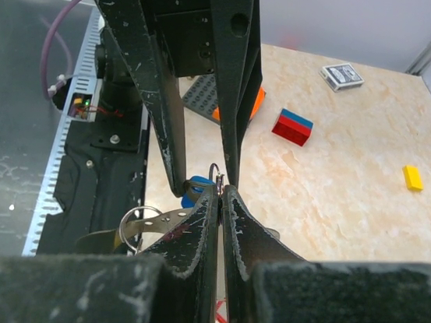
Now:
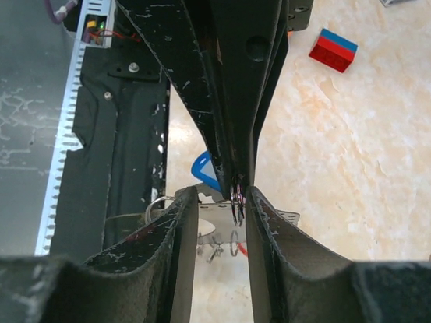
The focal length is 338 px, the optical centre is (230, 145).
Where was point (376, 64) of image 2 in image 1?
[330, 139]
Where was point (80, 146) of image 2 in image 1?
[60, 210]
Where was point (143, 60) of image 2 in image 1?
[124, 133]
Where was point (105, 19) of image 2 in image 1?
[91, 97]
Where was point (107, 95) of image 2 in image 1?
[88, 163]
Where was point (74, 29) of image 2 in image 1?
[61, 105]
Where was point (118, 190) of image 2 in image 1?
[94, 253]
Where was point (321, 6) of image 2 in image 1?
[281, 90]
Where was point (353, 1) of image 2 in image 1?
[308, 87]
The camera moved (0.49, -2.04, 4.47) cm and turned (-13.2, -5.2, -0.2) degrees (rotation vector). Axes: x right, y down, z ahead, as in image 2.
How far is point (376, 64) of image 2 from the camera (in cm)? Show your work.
Same point in image 1: (330, 139)
Lens distortion: small
Without the rotation = (330, 139) rotated by (13.2, 5.2, 0.2) degrees = (368, 58)
Shift in x = 368 - 376 = -8 px, too small to triangulate
Depth ≈ 57.0 cm
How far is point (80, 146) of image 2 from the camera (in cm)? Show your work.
Same point in image 1: (60, 210)
Lens distortion: small
Without the rotation = (60, 210) rotated by (13.2, 5.2, 0.2) degrees = (99, 130)
Shift in x = 99 - 80 = 19 px
Pixels from centre = 99 - 230 = -131 px
Depth = (focal length * move right - pixels from centre * move ahead) / shift = (338 * 0.49 - (-131) * 4.47) / 19 = (165.62 - (-585.57)) / 19 = 751.19 / 19 = 39.5 cm
